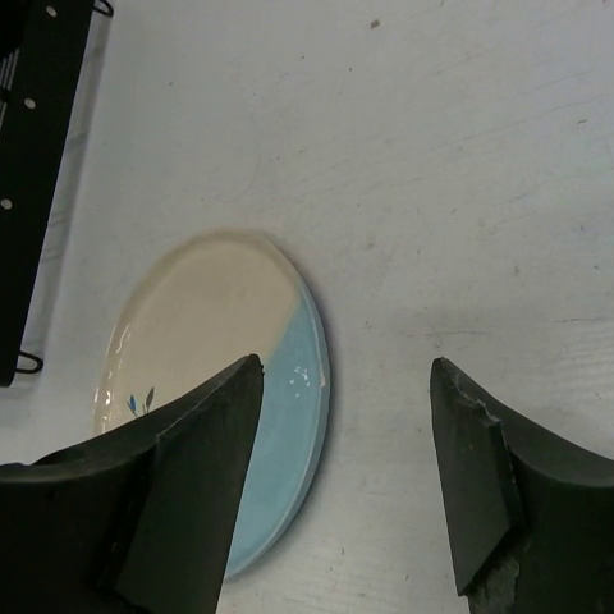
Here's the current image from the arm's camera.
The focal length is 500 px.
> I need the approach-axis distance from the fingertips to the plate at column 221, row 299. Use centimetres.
12.6
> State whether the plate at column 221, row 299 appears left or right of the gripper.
left
